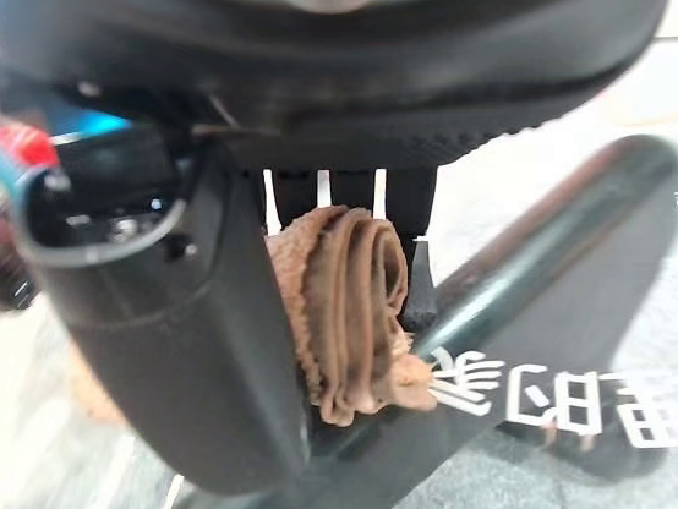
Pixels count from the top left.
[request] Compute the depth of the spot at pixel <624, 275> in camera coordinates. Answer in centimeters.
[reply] 19.6 centimeters.
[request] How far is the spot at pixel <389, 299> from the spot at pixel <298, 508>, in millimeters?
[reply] 98 millimeters.
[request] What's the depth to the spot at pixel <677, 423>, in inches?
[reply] 5.9 inches.
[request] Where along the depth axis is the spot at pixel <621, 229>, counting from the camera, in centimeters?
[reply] 18.8 centimeters.
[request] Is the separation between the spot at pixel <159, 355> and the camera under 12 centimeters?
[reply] Yep.
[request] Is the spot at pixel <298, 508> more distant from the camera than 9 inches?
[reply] Nope.
